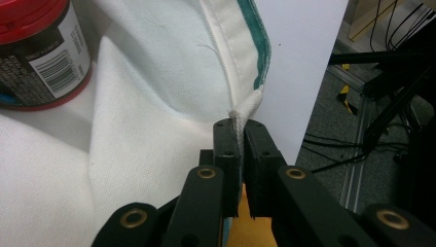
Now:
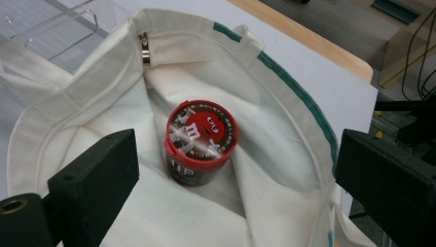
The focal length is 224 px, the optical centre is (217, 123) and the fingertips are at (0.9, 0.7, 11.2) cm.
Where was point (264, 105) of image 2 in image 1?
out of view
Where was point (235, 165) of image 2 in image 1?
[98, 67]
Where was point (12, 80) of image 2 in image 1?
out of view
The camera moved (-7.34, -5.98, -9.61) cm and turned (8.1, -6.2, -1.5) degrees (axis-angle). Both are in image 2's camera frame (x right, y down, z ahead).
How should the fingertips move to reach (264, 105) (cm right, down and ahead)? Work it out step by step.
Same point in image 1: out of view, so can't triangulate
Estimated depth ≈ 25.3 cm
Right of the camera = (x - centre x) · depth / focal length = (264 - 217) · 25.3 / 224 = 5.3 cm
Down from the camera = (y - centre y) · depth / focal length = (105 - 123) · 25.3 / 224 = -2.0 cm
From the fingertips = (right, down, depth) - fingertips = (5.3, -2.0, 25.3) - (0.9, 0.7, 11.2) = (4.4, -2.7, 14.1) cm
Would the fingertips close on that exact spot? no
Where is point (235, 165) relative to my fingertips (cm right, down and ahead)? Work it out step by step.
Same point in image 1: (98, 67)
Lens distortion: small
Without the rotation = (98, 67) rotated by (-8.1, 6.2, 1.5) degrees = (131, 99)
Disparity in x = 131 - 235 = -104 px
Pixels from centre = 131 - 217 = -86 px
Depth = (focal length · move right - pixels from centre · move ahead) / disparity = (224 · (-7.34) - (-86) · (-9.61)) / (-104) = (-1644.16 - 826.46) / (-104) = -2470.62 / (-104) = 23.8 cm
Right of the camera = (x - centre x) · depth / focal length = (235 - 217) · 23.8 / 224 = 1.9 cm
Down from the camera = (y - centre y) · depth / focal length = (165 - 123) · 23.8 / 224 = 4.5 cm
From the fingertips = (right, down, depth) - fingertips = (1.9, 4.5, 23.8) - (0.9, 0.7, 11.2) = (1.0, 3.8, 12.6) cm
Would the fingertips close on that exact spot? no
